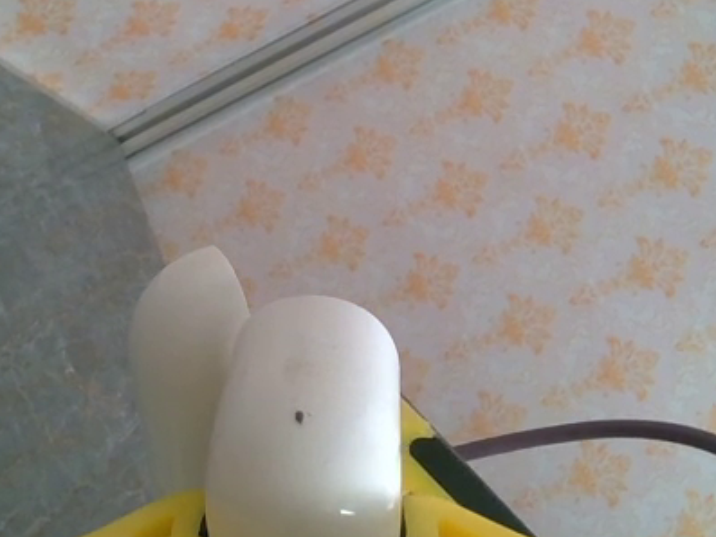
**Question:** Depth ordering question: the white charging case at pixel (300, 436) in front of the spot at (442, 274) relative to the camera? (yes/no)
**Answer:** Yes.

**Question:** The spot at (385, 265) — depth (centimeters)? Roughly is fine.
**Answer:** ~69 centimeters.

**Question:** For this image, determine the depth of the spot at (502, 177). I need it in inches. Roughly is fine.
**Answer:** ~27 inches.

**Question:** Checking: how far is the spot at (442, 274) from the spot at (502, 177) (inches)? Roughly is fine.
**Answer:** ~4 inches.

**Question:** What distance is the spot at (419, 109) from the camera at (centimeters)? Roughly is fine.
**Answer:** ~71 centimeters.

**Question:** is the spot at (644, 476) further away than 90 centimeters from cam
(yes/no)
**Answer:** No.

